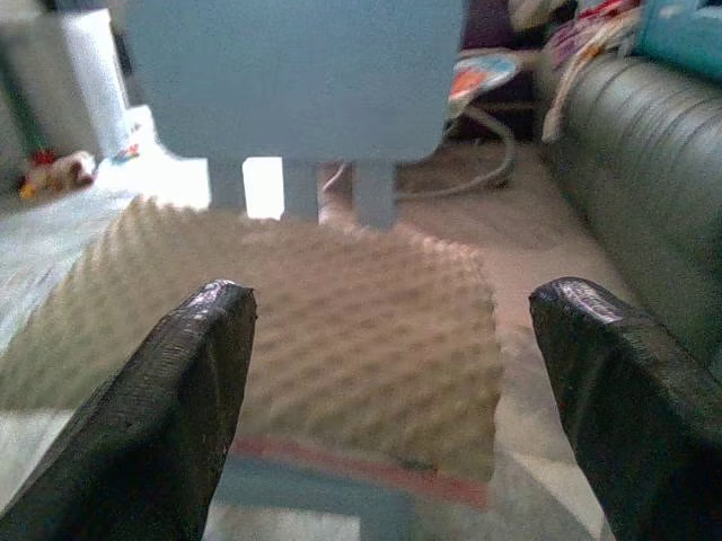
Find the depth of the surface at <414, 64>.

roughly 17.5 inches

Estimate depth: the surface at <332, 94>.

roughly 18.3 inches

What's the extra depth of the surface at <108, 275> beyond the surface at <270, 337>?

roughly 2.9 inches

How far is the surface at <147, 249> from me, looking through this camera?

roughly 16.9 inches

